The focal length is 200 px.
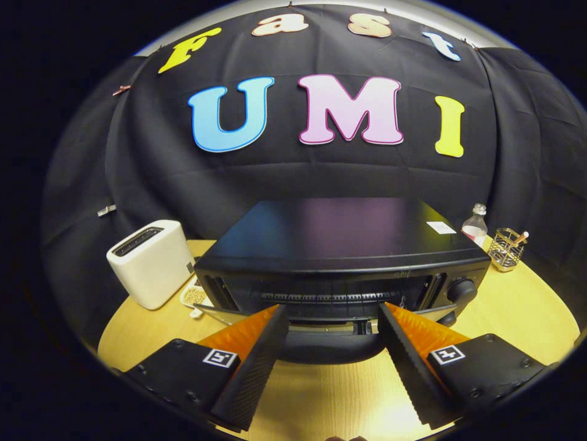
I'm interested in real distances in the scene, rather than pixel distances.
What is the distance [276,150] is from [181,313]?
0.571m

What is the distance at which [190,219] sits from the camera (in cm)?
67.6

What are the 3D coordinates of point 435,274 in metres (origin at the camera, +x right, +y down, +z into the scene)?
(0.129, 0.057, 0.146)

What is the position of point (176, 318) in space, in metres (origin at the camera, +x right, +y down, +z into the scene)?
(-0.251, 0.216, 0.308)

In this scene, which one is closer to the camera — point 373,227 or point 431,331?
point 431,331

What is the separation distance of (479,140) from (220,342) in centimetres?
104.9

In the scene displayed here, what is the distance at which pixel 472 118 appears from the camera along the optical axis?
478mm

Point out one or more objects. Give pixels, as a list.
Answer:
- door handle (331, 346)
- desk (331, 399)

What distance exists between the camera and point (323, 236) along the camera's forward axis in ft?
0.709

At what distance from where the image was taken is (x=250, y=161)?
61.8cm

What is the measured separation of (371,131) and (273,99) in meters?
0.345

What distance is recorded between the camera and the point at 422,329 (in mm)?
80

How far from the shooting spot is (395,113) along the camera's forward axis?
528mm

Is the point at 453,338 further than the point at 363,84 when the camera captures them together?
No

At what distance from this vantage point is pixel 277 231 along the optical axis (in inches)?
9.40

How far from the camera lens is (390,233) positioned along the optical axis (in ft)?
0.674

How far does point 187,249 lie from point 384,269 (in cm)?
42.4

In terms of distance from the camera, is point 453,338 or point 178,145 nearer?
point 453,338
